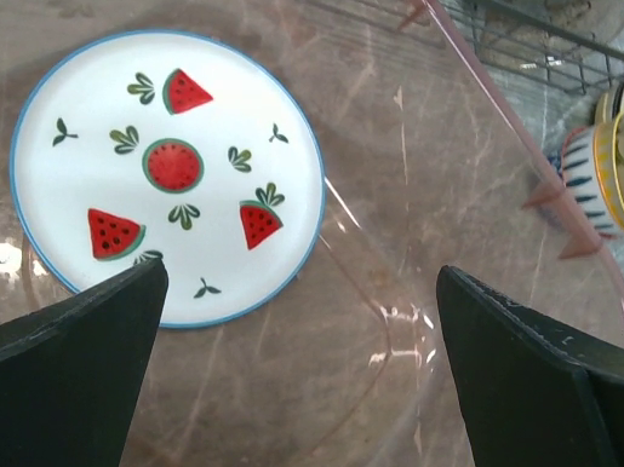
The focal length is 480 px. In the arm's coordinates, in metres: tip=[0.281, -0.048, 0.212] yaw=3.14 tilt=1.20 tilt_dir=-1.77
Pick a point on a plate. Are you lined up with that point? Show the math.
Plate: at (162, 145)
Going straight down, the gripper lands at: (181, 312)
Error right in the picture ≈ -0.023 m
Error up in the picture ≈ 0.113 m
Picture right, in the arm's axes = (cos(yaw), sin(yaw)) = (cos(3.14), sin(3.14)) = (-1.000, 0.002)
Picture up, in the arm's axes = (-sin(yaw), cos(yaw)) = (-0.002, -1.000)
Move = error right × picture right + error up × picture up = -0.023 × (-1.000, 0.002) + 0.113 × (-0.002, -1.000) = (0.023, -0.113) m
New position = tip + move = (0.281, -0.048) + (0.023, -0.113) = (0.304, -0.161) m
Distance to move = √(0.023² + (-0.113)²) = 0.115 m
Lined up (within 0.02 m)? 0.115 ≥ 0.02, so no
